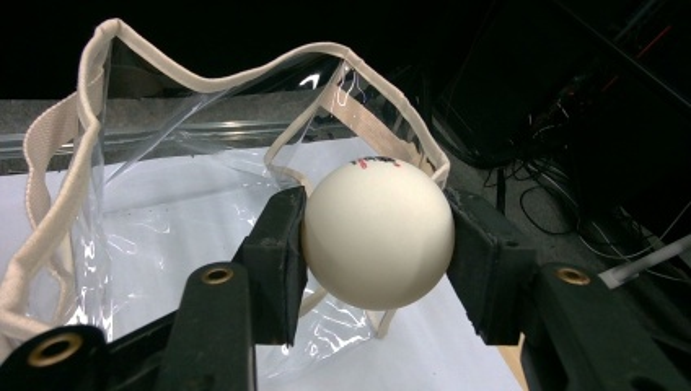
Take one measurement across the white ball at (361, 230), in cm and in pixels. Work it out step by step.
True size ~ 3.6 cm
Opposite edges: (303, 221), (451, 246)
Size in the image = sqrt((451 - 303)**2 + (246 - 221)**2) = 150 px
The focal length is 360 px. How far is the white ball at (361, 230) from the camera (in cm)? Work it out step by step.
Depth = focal length * true size / size in the image = 360 * 3.6 / 150 = 8.6 cm
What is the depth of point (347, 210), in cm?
8.2
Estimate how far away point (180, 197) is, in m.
0.376
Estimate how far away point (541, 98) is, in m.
1.297
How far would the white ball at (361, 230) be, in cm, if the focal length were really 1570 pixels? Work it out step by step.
Depth = focal length * true size / size in the image = 1570 * 3.6 / 150 = 37.7 cm
